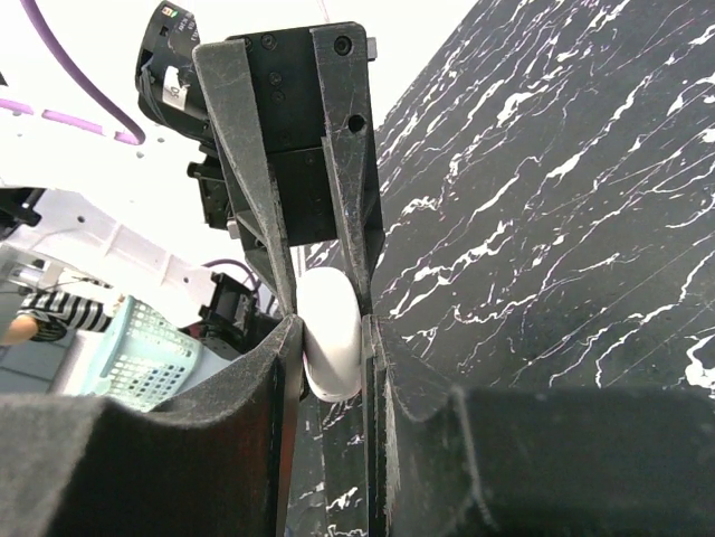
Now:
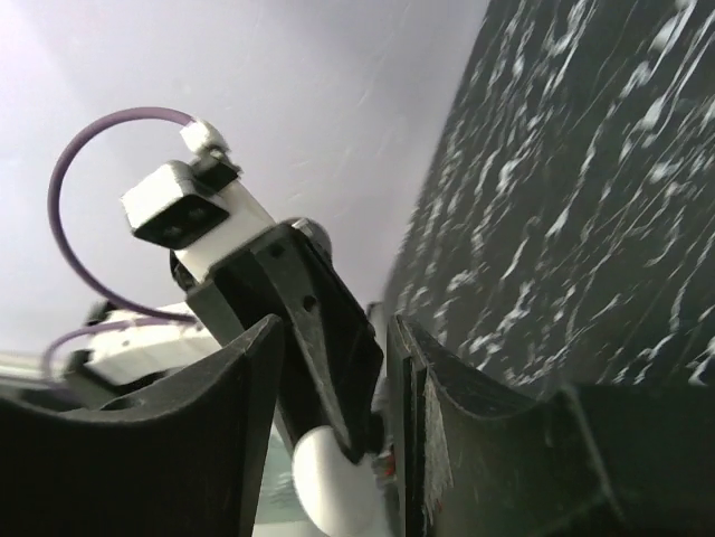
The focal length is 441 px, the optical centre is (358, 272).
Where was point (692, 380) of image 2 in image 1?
[685, 354]
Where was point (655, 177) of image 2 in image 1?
[704, 140]
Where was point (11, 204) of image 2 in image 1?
out of view
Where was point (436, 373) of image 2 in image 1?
on the gripper
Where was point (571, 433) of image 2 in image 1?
on the gripper
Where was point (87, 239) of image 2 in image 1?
out of view
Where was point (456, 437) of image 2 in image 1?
on the gripper
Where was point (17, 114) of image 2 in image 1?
out of view
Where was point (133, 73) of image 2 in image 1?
out of view
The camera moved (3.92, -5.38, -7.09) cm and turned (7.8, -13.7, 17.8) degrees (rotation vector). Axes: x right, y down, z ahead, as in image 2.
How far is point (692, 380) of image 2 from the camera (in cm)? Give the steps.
Same point in image 1: (685, 354)
Lens distortion: small
Without the rotation = (685, 354) rotated by (-7.8, 13.7, -17.8) degrees = (923, 292)
Parallax in x = 923 - 692 = 231 px
Pixels from centre = 923 - 358 = 565 px
Depth = (focal length * move right - pixels from centre * move ahead) / parallax = (441 * 3.92 - 565 * (-7.09)) / 231 = (1728.72 - (-4005.85)) / 231 = 5734.57 / 231 = 24.8 cm
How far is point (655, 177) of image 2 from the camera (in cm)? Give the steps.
Same point in image 1: (704, 140)
Lens distortion: small
Without the rotation = (704, 140) rotated by (-7.8, 13.7, -17.8) degrees = (823, 45)
Parallax in x = 823 - 655 = 168 px
Pixels from centre = 823 - 358 = 465 px
Depth = (focal length * move right - pixels from centre * move ahead) / parallax = (441 * 3.92 - 465 * (-7.09)) / 168 = (1728.72 - (-3296.85)) / 168 = 5025.57 / 168 = 29.9 cm
